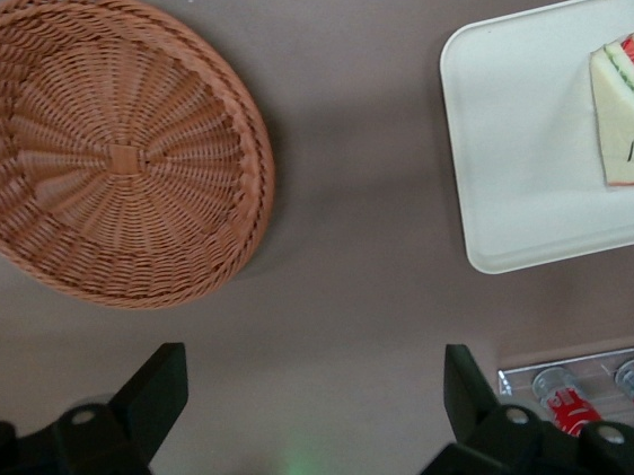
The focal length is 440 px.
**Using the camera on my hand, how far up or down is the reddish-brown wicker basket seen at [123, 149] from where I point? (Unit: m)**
up 0.067 m

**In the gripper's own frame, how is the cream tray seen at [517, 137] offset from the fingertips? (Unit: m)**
right 0.181 m, up 0.079 m and forward 0.293 m

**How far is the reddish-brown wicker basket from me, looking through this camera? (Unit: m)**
0.418 m

